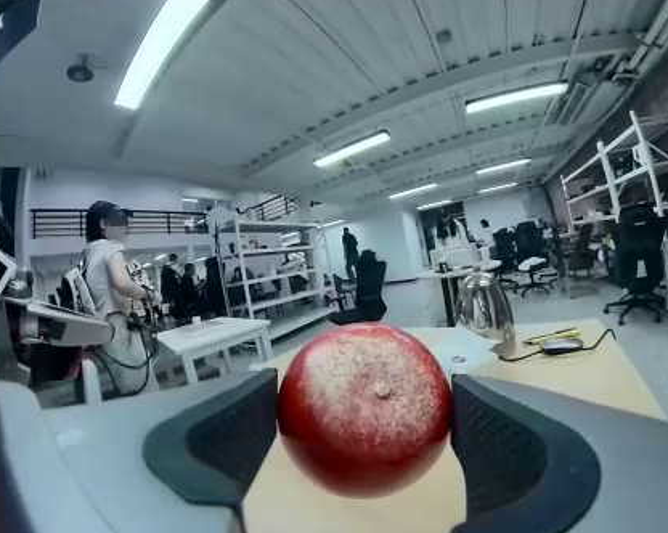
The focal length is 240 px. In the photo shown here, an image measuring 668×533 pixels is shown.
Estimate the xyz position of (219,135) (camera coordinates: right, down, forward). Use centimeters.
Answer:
(-145.6, -159.2, 268.8)

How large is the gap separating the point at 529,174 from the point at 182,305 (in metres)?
7.08

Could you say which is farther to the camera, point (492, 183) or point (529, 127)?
point (492, 183)

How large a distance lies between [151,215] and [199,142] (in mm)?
5424

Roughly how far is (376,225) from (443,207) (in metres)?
1.56

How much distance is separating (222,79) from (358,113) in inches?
59.35

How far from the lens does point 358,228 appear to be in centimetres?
555.2

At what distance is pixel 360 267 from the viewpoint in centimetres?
280.5

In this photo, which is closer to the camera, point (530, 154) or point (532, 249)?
point (532, 249)

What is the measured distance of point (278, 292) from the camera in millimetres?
4375

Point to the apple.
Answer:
(365, 408)

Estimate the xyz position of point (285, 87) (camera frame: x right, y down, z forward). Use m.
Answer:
(-0.528, -1.753, 2.065)

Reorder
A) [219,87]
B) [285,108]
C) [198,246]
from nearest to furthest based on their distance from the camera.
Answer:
[219,87] < [285,108] < [198,246]

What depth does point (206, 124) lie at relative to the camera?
2.41 metres

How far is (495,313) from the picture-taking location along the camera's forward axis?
489 mm

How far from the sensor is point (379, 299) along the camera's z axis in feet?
8.58

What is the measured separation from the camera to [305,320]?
3959 millimetres

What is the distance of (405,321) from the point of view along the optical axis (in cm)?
329.8
